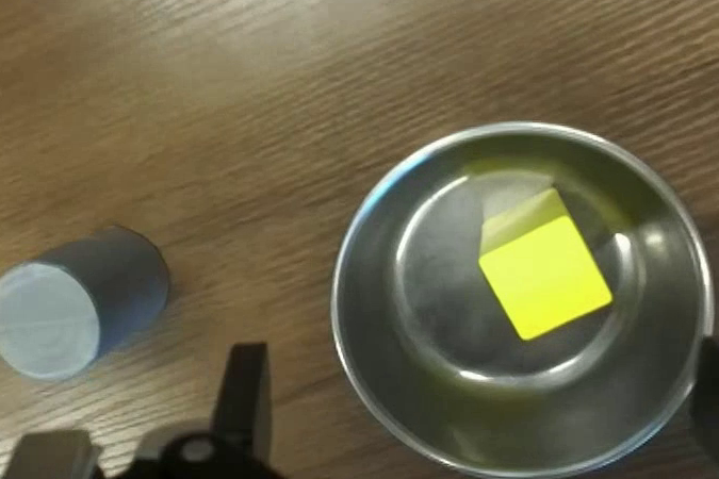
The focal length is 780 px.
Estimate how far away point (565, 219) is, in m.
0.237
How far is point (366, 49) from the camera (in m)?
0.297
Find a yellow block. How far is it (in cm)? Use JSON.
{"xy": [546, 269], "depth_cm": 24.1}
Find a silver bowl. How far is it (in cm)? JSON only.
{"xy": [445, 301], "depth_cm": 31.2}
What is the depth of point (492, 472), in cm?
27.8
